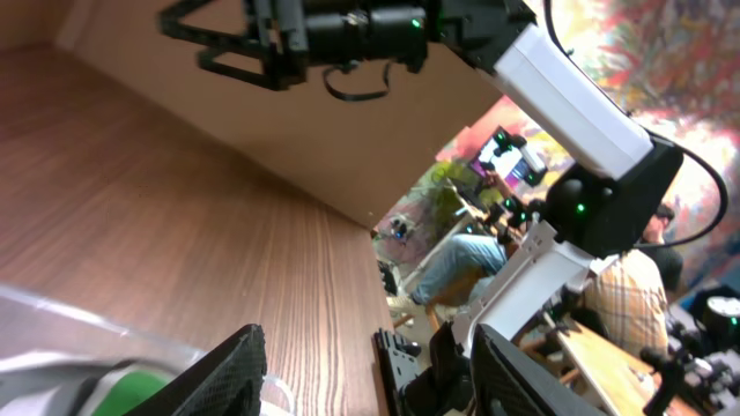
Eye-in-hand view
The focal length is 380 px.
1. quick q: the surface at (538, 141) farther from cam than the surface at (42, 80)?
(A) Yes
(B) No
A
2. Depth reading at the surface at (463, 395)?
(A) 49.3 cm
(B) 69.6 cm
A
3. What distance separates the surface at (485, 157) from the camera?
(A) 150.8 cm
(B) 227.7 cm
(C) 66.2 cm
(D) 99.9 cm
B
